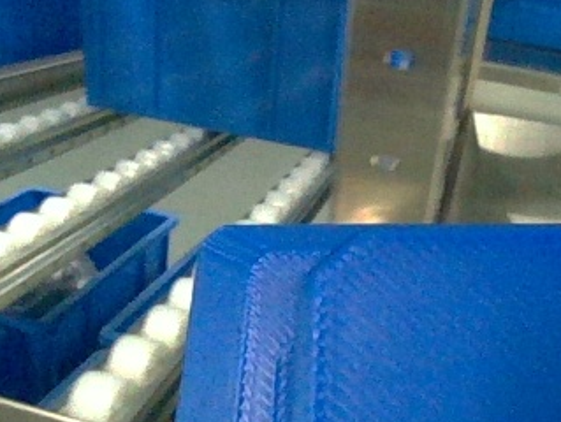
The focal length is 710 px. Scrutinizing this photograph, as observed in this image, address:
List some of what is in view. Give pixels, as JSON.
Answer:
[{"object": "blue bin", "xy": [57, 308]}]

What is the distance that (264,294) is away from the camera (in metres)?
0.067

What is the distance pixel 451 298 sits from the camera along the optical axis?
6.4cm

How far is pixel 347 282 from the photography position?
66 mm

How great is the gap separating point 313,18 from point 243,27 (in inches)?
3.11

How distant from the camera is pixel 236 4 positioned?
2.359 ft

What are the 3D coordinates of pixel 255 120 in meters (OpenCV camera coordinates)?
(-0.024, -0.093, 0.745)

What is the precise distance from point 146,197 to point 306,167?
0.146 metres

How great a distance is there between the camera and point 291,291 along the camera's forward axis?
0.067 metres

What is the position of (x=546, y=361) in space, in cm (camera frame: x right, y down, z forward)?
(2.3, 1.3, 6.0)

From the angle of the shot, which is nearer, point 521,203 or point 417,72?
point 417,72

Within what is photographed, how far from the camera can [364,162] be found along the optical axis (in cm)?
34.4

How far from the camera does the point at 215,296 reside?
0.220 ft

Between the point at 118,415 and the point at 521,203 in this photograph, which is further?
the point at 521,203

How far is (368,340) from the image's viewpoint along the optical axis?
0.064 meters

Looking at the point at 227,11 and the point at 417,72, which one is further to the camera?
the point at 227,11

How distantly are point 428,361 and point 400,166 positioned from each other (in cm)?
28.4
